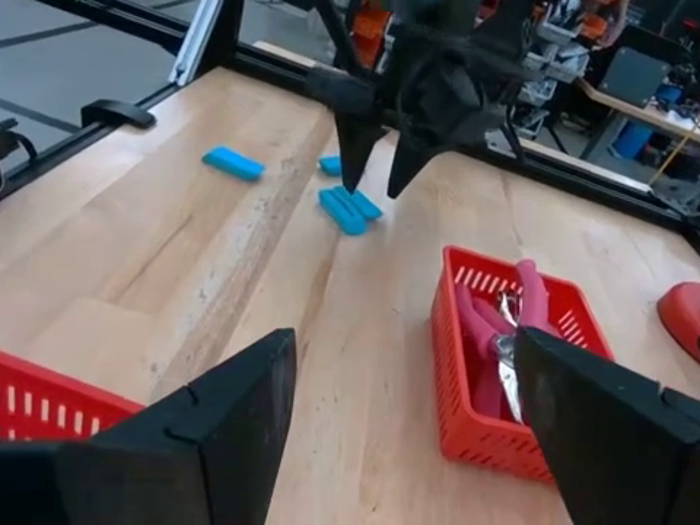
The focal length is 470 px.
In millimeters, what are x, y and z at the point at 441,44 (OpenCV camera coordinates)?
(70, -166, 357)

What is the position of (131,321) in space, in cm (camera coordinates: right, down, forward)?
(-12.9, 3.5, 28.0)

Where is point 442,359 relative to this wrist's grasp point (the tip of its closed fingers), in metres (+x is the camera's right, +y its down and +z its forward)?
(0.047, 0.043, 0.191)

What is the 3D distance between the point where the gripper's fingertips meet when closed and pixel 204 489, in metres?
0.06

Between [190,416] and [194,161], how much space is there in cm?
40.9

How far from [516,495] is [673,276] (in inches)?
17.20

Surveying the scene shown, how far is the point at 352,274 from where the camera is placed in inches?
14.89

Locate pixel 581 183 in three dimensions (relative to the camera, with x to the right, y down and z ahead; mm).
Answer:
(336, -115, 676)

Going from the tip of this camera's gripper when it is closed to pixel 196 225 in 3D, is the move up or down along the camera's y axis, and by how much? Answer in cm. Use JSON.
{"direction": "up", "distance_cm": 4.8}

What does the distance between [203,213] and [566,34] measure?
202.0 cm

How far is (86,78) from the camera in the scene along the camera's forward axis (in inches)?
87.79

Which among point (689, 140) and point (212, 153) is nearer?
point (212, 153)

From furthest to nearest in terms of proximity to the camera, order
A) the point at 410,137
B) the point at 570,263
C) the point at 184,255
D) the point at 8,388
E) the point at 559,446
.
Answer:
the point at 570,263, the point at 410,137, the point at 184,255, the point at 8,388, the point at 559,446

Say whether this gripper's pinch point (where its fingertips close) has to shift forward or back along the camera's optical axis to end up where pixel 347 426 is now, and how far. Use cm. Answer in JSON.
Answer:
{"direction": "forward", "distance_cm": 16.0}

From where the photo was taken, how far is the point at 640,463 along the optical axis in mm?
64

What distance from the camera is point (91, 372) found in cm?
24.8

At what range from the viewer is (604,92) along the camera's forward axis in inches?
78.43

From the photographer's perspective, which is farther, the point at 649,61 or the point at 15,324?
the point at 649,61

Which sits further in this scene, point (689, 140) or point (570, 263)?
point (689, 140)

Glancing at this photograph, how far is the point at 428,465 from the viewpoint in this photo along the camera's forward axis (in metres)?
0.26

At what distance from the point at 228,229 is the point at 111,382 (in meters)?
0.16

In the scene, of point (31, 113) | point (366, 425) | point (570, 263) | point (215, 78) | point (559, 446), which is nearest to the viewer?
point (559, 446)

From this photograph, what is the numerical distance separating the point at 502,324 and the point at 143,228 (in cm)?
26.2

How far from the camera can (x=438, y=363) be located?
0.31 meters

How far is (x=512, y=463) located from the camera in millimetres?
259

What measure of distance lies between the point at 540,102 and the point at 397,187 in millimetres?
1895

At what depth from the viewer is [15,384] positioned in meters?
0.18
